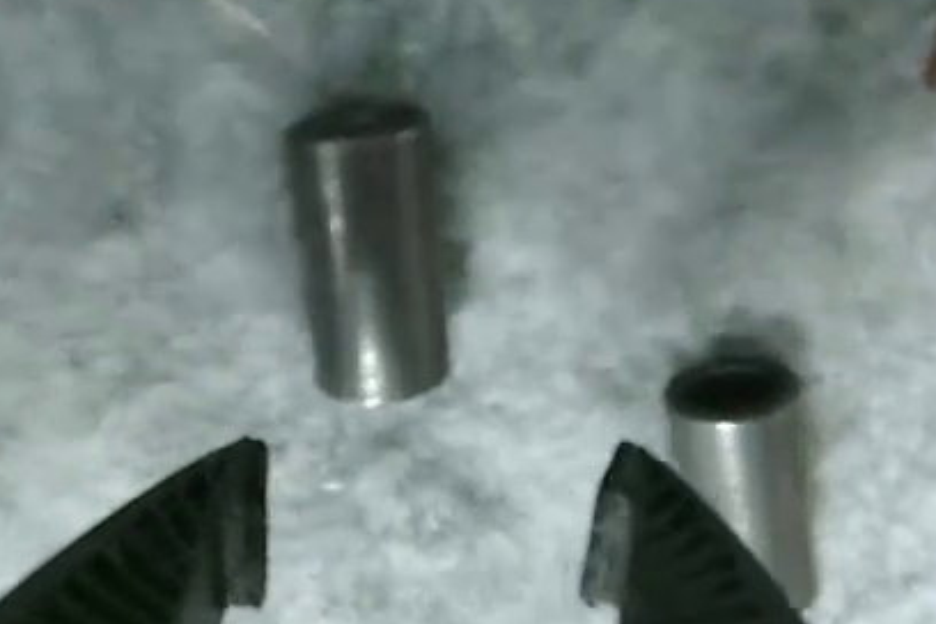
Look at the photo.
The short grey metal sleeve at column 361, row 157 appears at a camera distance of 117 mm.
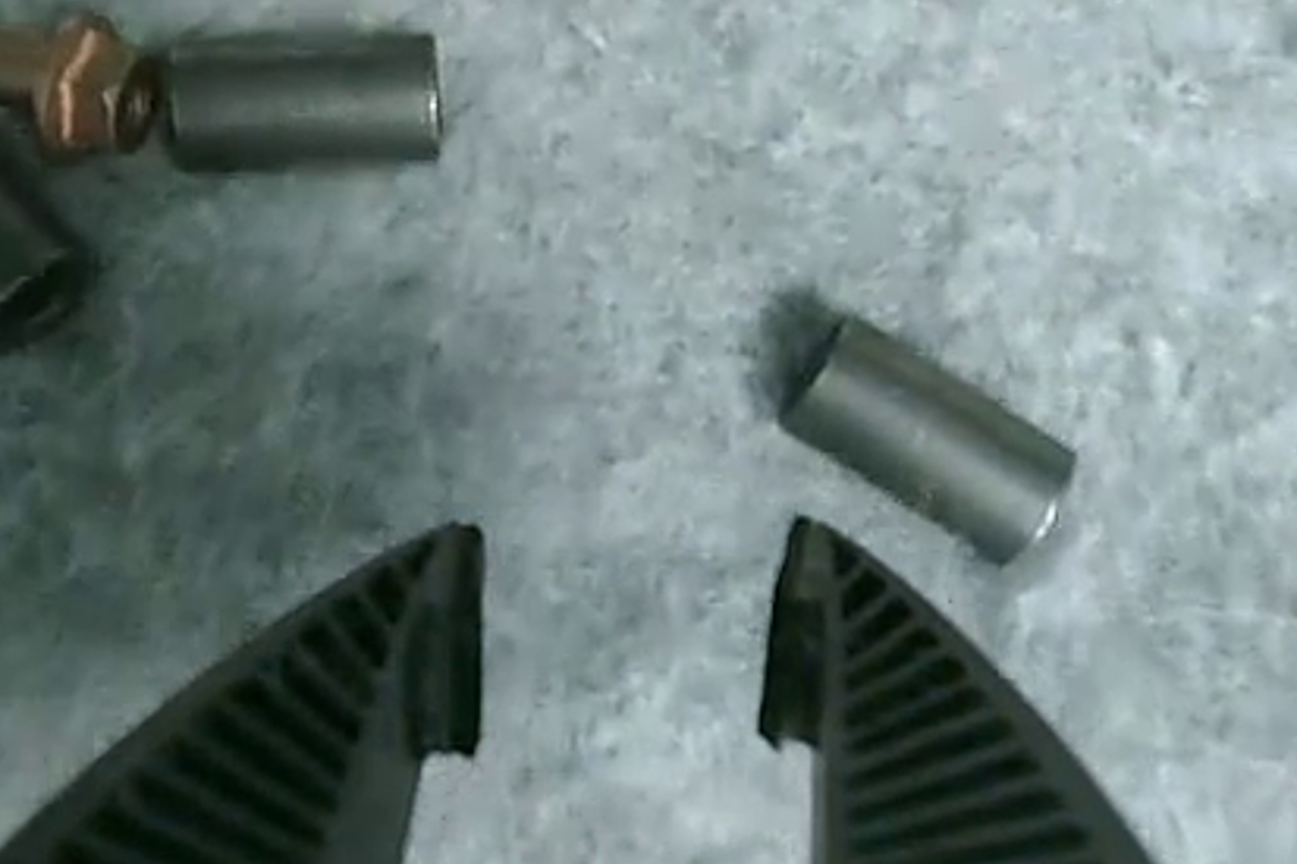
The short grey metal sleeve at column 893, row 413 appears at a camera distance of 177 mm.
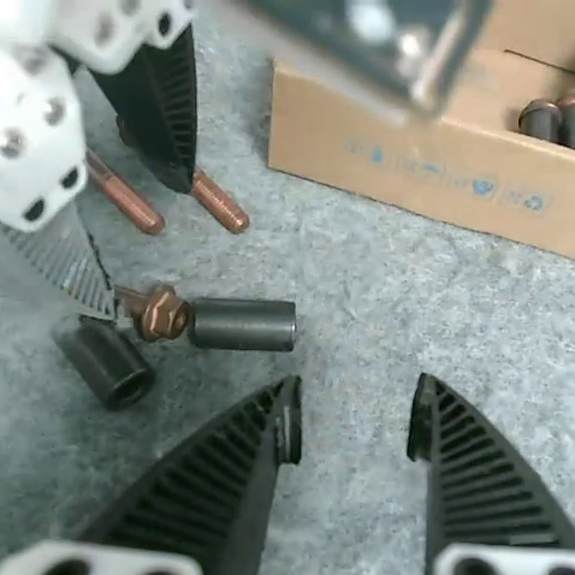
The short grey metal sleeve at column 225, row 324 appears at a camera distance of 184 mm.
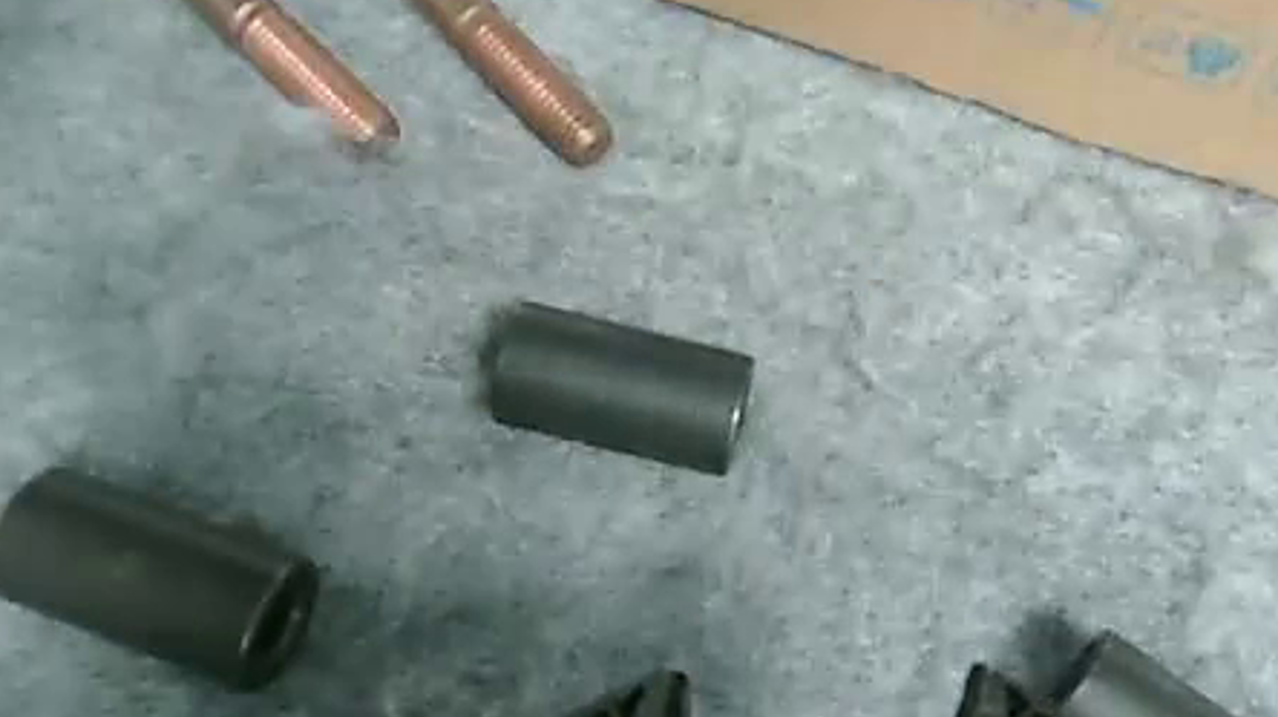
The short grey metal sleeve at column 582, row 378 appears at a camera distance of 177 mm.
